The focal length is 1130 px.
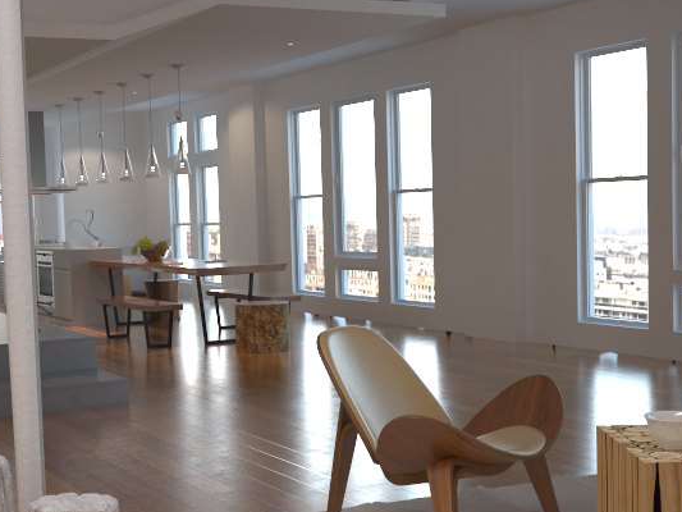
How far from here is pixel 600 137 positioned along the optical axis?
9100mm

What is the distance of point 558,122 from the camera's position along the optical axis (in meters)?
9.33

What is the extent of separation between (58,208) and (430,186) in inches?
297

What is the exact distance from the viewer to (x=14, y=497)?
184 inches

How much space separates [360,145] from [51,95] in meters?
3.44

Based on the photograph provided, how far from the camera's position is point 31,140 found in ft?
46.0

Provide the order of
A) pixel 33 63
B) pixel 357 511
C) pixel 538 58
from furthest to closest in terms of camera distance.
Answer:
pixel 538 58 → pixel 33 63 → pixel 357 511

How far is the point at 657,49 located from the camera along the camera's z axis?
8.43m

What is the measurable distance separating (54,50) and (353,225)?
5.35 meters

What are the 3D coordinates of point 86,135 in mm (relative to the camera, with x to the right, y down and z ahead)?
(-3757, -1788, 16580)

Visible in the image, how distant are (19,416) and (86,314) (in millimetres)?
8447

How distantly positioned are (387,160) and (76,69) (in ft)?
10.5

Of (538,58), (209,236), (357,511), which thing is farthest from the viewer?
(209,236)

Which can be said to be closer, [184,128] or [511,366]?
[511,366]

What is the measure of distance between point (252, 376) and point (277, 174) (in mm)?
5734

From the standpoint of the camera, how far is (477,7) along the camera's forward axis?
905 centimetres

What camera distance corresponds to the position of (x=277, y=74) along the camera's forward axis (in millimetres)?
12866

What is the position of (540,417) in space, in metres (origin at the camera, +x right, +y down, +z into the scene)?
(0.70, 0.57, 4.04)

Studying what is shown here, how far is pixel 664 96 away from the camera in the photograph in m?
8.38

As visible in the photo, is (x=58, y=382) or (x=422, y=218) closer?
(x=58, y=382)

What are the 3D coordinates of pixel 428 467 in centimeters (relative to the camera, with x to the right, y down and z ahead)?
(27, 67, 361)

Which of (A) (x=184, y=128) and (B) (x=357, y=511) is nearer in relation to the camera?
(B) (x=357, y=511)

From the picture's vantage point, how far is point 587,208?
9.19 m
